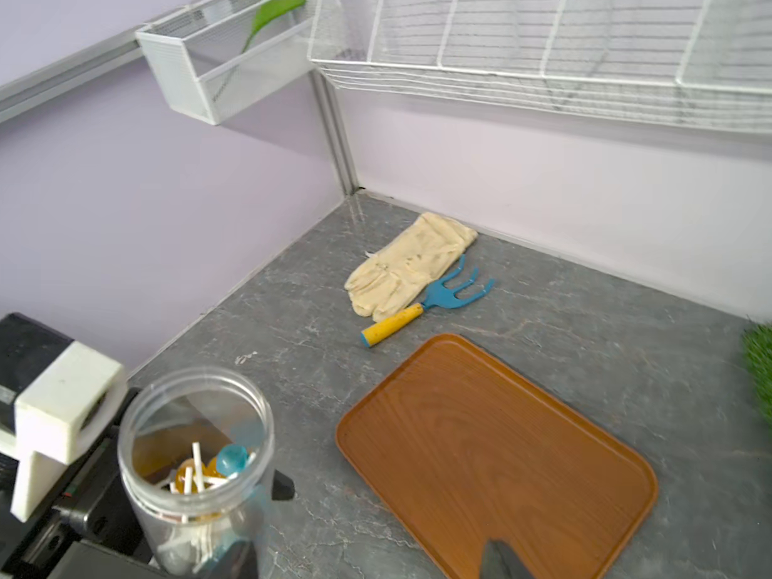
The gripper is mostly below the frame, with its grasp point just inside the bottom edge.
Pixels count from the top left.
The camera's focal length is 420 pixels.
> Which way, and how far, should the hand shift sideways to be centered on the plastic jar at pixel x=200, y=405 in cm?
6.8 centimetres to the left.
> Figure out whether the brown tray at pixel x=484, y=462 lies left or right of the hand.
Right.
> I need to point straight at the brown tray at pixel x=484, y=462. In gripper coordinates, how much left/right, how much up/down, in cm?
13.2 centimetres to the right, 25.0 centimetres down.
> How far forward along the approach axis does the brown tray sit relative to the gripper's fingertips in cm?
~30.1 centimetres.
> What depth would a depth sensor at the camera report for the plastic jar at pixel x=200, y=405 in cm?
~17.2 centimetres.
